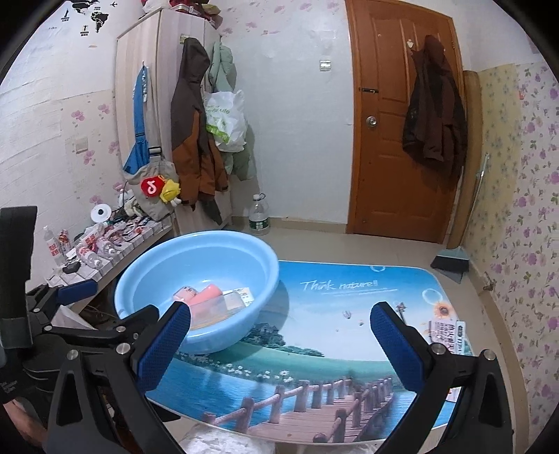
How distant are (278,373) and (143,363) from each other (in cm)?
23.4

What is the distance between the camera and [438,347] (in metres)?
0.060

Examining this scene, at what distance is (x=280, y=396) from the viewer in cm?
21.2

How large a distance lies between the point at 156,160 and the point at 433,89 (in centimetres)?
171.3

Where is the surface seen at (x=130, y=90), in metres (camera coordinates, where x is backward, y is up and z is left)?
(-0.783, 0.866, 0.868)

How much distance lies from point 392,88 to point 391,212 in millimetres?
953

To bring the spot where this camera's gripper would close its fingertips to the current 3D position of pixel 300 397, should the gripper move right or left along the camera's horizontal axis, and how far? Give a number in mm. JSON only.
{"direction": "right", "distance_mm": 24}

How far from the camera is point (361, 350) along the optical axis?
0.876 ft

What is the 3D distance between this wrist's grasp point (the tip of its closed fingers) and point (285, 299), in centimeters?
25.5

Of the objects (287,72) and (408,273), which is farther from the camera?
(287,72)

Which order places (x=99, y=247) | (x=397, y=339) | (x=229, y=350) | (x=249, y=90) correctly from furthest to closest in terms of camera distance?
(x=249, y=90) > (x=99, y=247) > (x=229, y=350) > (x=397, y=339)

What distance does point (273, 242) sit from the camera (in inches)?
64.63

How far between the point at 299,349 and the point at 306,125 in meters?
1.477

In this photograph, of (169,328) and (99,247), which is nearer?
(169,328)

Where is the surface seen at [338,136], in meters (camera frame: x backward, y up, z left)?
(-1.361, 0.734, -0.419)

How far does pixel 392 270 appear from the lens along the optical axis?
0.431 metres

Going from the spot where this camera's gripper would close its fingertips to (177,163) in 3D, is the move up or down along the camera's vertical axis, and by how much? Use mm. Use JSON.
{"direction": "up", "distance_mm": 437}

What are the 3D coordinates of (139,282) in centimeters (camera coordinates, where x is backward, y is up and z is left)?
(-30.2, -7.3, 24.0)

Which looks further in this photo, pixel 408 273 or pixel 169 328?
pixel 408 273

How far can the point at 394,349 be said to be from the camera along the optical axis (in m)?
0.077

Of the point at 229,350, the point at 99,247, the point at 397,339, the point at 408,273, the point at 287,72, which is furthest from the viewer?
the point at 287,72

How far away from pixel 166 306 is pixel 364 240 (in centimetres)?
155.2

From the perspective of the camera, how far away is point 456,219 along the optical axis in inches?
49.31

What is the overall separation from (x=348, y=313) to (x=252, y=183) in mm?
1534

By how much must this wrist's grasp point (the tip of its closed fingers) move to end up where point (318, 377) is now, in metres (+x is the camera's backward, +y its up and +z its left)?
(-0.106, -0.144, -0.049)

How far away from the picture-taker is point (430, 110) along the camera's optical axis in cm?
91.2

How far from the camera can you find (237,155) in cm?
130.8
